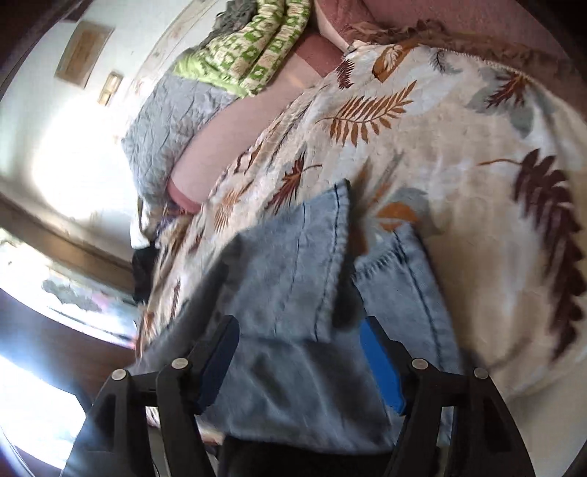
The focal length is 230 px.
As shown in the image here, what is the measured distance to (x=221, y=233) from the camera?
1.580ft

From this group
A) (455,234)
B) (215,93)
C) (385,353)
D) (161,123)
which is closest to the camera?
(385,353)

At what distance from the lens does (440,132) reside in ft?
0.56

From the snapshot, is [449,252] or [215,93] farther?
[215,93]

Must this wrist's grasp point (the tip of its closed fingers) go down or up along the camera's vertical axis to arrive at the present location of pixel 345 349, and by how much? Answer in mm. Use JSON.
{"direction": "down", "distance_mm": 36}

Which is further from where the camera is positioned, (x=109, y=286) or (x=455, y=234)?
(x=109, y=286)

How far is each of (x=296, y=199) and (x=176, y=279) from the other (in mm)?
524

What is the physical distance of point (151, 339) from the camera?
64.3 cm

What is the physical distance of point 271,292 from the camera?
25.0 centimetres

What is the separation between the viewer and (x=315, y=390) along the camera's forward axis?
17.0cm

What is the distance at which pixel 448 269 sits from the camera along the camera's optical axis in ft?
0.44

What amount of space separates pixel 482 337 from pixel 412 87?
322mm

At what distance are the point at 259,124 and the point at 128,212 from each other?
107.7 centimetres

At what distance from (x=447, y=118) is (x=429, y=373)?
0.25 m

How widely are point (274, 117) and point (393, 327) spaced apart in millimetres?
662

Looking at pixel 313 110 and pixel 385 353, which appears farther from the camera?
pixel 313 110

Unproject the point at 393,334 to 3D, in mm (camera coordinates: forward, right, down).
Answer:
(139, 66, 52)

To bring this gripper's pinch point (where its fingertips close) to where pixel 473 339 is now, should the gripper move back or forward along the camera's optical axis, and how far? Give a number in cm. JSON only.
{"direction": "back", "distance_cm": 2.1}

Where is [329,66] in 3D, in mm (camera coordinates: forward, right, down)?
(464, 92, -551)

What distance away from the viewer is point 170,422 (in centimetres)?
4.5

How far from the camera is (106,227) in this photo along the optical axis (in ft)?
3.72

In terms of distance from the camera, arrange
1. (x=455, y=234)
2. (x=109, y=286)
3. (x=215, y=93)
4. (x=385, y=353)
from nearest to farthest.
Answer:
(x=385, y=353), (x=455, y=234), (x=215, y=93), (x=109, y=286)

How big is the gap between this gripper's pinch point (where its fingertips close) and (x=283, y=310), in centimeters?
9.2

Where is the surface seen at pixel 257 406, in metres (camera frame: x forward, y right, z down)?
(0.209, -0.045, 0.164)

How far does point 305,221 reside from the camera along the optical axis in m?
0.26

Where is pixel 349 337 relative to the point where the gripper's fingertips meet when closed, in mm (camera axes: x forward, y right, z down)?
(42, 41, 26)

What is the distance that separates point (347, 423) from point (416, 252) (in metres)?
0.14
